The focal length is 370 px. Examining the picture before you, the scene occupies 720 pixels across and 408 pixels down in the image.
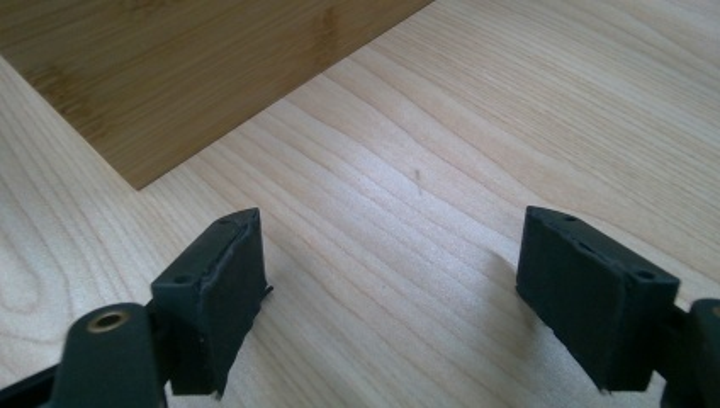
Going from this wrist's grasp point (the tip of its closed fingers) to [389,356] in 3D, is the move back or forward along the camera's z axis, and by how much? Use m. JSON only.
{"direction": "back", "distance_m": 0.019}

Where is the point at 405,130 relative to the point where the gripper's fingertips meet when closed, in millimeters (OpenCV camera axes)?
(7, -33, 18)

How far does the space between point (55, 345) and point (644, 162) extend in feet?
0.604

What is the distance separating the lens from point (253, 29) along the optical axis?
11.1 cm

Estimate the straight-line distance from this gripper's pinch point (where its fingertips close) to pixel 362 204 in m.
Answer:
0.010

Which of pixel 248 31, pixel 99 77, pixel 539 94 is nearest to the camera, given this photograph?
pixel 99 77

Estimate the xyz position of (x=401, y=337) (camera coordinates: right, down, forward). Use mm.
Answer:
(11, 35, 95)

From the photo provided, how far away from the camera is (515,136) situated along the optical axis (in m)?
0.129

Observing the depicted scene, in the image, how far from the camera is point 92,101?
9.0 cm

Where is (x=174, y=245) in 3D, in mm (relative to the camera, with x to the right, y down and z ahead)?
(-55, 12, 109)

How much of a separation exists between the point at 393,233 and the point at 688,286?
0.273 feet

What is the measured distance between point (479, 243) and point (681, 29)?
0.473 feet

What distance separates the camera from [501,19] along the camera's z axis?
16.2cm

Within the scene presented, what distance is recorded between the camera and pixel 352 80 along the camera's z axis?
0.470 ft

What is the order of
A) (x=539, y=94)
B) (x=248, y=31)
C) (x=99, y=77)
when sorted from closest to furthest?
(x=99, y=77) < (x=248, y=31) < (x=539, y=94)

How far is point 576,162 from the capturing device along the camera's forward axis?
12.3cm

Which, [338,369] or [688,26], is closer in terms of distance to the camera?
[338,369]

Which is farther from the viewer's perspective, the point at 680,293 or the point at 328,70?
the point at 328,70

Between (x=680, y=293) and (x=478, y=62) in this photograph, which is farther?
(x=478, y=62)

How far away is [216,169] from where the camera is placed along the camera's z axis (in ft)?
0.401

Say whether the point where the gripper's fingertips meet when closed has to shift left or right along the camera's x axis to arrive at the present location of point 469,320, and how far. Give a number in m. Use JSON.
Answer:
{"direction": "right", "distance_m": 0.020}

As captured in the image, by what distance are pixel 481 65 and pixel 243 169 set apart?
101 millimetres

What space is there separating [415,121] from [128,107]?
8.9cm

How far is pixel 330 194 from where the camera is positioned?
0.117m

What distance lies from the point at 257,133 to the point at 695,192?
146 millimetres

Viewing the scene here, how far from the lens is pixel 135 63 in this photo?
0.093 m

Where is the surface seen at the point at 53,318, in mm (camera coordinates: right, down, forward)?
(-82, 31, 98)
